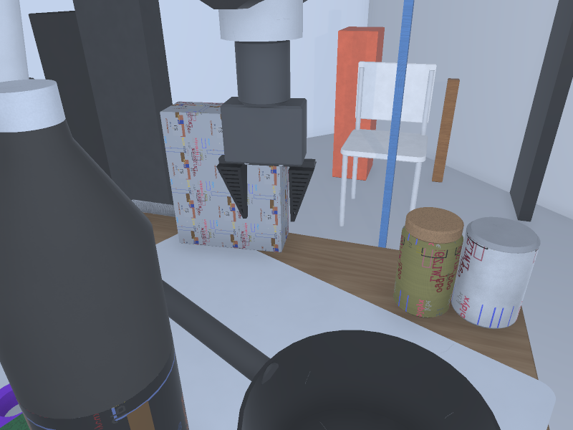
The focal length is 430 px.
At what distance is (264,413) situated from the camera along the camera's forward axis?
0.336m

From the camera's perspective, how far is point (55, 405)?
0.213m

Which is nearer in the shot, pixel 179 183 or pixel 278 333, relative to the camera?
pixel 278 333

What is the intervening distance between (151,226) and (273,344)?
0.282 meters

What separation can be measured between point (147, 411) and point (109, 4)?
184.0cm

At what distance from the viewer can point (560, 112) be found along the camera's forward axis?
86.62 inches

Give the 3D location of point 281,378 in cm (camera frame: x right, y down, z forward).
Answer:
(-0.4, 13.1, 34.4)

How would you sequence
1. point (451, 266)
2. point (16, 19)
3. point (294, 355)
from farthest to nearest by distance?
1. point (16, 19)
2. point (451, 266)
3. point (294, 355)

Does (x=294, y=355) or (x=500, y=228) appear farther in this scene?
(x=500, y=228)

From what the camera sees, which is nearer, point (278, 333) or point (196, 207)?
point (278, 333)

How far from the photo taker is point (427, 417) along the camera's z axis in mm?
353

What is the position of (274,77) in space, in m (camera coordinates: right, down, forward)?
(-0.010, -0.119, 0.371)

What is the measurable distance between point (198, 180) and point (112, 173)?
1653 millimetres

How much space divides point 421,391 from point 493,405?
0.103 metres

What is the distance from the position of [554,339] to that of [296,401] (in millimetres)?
1694

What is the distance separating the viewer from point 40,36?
2.071 metres

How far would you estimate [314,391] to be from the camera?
376 millimetres

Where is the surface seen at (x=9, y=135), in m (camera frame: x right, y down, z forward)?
(-0.115, -0.033, 0.178)

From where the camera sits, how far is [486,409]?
288mm

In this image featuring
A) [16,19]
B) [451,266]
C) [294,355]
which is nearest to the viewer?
[294,355]

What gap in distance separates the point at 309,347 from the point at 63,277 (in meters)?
0.218

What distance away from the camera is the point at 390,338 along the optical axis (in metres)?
0.348

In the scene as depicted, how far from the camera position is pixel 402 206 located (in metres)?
2.691
